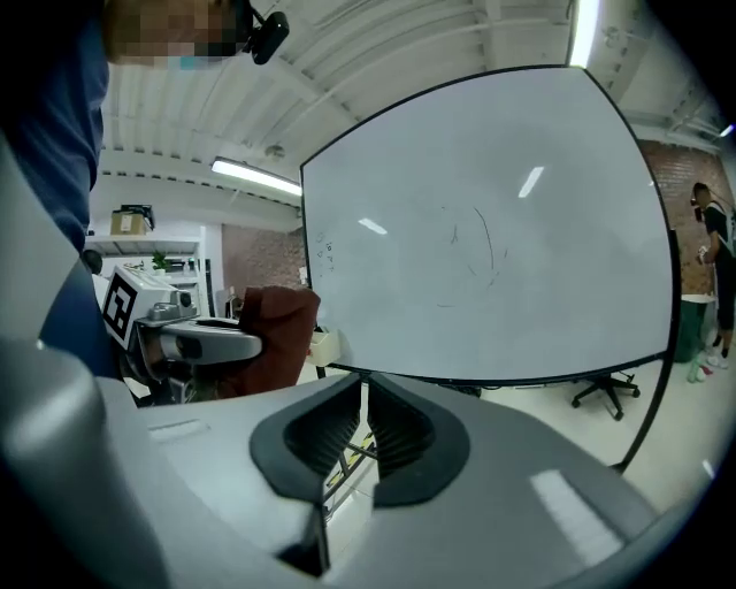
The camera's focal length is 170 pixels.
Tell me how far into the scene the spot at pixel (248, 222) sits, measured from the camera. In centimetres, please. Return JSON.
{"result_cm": 242.2}

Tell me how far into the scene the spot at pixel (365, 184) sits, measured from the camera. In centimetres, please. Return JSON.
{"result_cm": 56.2}

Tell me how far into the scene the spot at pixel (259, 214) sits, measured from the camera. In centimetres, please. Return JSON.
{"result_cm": 252.3}

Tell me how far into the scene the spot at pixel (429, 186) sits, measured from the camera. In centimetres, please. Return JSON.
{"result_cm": 45.2}

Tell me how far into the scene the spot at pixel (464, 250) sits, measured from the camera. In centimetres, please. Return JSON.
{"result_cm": 41.9}

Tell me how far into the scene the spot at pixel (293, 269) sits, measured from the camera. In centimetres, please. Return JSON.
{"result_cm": 324.9}

